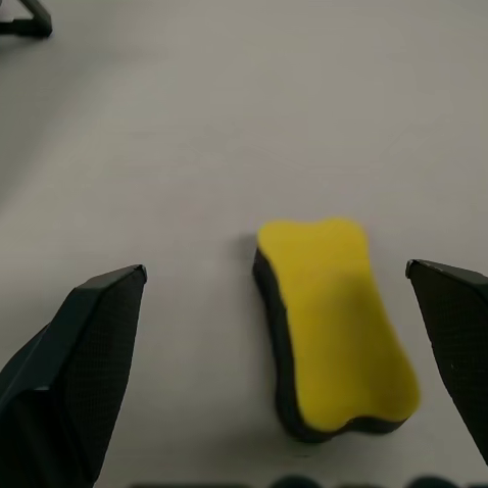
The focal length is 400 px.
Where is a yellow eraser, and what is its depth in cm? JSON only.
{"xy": [334, 325], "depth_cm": 11.4}
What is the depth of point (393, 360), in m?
0.107
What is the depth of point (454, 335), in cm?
8.2
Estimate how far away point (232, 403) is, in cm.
11.2
